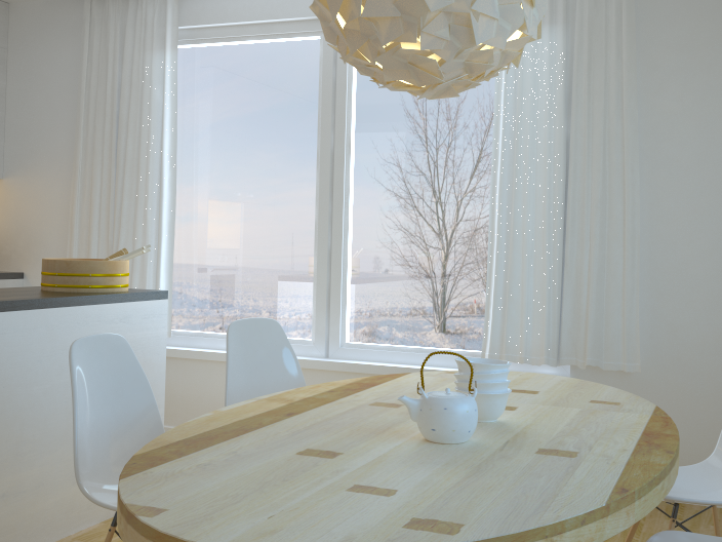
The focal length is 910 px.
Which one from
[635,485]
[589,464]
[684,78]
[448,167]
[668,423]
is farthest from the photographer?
[448,167]

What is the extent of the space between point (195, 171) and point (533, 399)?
325 cm

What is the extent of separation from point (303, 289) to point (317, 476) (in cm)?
342

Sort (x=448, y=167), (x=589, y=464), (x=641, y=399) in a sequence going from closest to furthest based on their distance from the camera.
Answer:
(x=589, y=464), (x=641, y=399), (x=448, y=167)

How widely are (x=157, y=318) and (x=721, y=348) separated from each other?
2.63 metres

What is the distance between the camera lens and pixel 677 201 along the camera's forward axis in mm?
4337

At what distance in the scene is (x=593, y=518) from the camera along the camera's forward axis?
1638 millimetres

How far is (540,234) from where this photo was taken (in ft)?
14.7

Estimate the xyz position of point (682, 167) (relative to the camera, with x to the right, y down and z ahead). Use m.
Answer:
(1.55, -0.50, 4.33)

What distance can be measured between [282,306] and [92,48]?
79.0 inches

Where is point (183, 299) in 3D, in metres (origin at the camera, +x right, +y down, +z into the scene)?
(-1.08, 0.17, 5.52)

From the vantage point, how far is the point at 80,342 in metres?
2.64

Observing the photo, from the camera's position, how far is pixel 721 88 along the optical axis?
167 inches

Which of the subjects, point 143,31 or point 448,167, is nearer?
point 448,167

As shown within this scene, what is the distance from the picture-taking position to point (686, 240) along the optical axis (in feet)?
14.2

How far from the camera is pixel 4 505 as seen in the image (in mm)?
3348

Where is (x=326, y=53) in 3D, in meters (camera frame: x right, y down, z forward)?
(-0.20, -1.23, 5.10)

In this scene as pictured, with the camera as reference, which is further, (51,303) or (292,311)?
(292,311)

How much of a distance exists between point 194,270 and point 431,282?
1.50 meters

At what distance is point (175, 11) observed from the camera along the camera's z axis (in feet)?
17.7

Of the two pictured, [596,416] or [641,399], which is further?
[641,399]

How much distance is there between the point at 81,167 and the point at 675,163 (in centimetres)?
349

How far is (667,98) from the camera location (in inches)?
171
